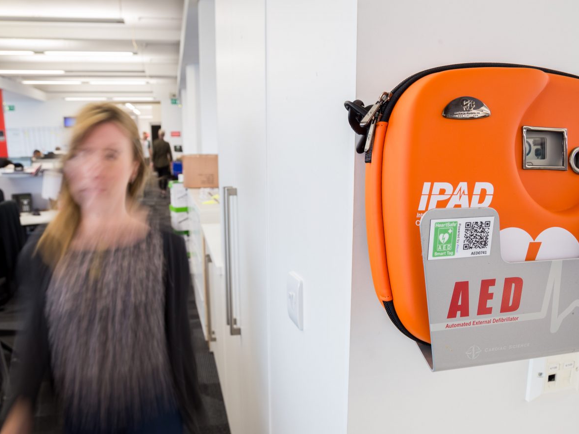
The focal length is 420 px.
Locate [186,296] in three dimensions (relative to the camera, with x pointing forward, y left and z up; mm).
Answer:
(1337, 325, -251)

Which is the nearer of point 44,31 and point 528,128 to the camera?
point 528,128

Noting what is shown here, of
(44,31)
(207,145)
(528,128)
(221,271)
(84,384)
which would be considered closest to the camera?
(528,128)

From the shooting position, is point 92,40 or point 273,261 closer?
point 273,261

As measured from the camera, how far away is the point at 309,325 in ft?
2.43

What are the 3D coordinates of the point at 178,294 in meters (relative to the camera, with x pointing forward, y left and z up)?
(1.30, 0.34, -0.24)

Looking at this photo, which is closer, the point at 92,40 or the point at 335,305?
the point at 335,305

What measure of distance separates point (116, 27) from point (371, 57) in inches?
313

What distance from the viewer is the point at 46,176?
260cm

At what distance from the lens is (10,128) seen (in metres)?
16.3

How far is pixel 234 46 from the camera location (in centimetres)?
139

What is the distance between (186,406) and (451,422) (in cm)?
89

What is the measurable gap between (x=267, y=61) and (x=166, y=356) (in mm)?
894

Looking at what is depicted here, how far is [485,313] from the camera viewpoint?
50 cm

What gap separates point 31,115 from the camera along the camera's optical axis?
16.2 meters

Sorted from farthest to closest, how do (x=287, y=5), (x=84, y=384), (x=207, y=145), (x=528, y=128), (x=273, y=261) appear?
1. (x=207, y=145)
2. (x=84, y=384)
3. (x=273, y=261)
4. (x=287, y=5)
5. (x=528, y=128)

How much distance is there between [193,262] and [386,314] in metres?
3.42

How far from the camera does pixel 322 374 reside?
0.68 meters

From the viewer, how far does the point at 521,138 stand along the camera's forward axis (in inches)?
19.0

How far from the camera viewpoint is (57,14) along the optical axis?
6.45 meters

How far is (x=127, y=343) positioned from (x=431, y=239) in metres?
1.06

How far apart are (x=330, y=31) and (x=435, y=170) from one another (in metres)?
0.28

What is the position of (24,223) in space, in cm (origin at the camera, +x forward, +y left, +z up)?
(430, 265, -7)
